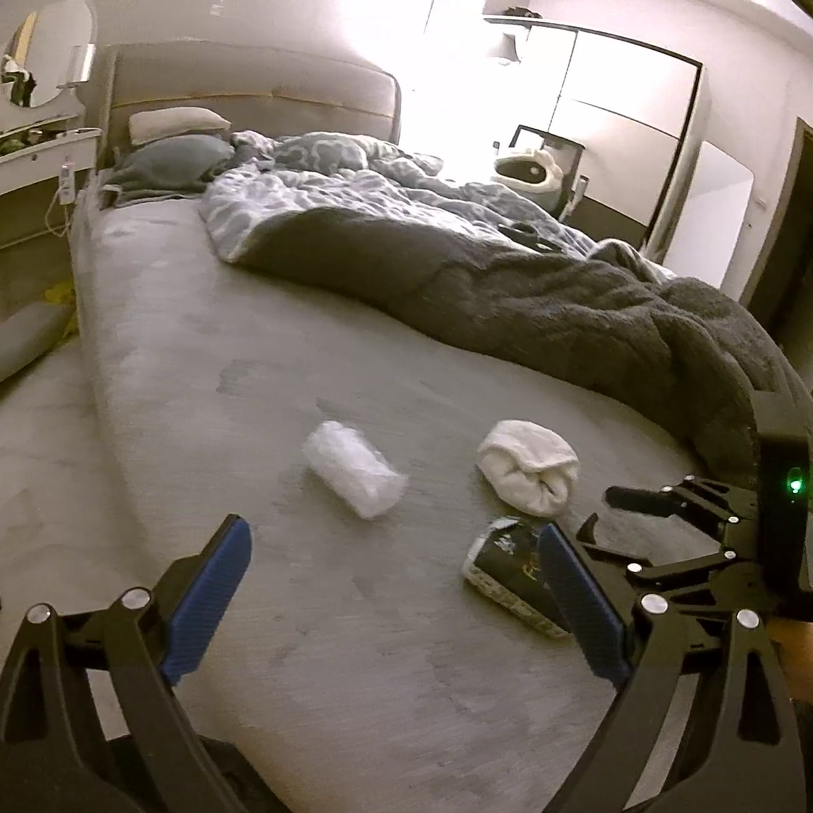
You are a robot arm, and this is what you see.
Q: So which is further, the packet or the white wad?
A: The white wad.
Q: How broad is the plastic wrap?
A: Around 3.5 cm.
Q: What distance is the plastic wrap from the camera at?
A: Around 21.6 cm.
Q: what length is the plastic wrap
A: Around 6.5 cm.
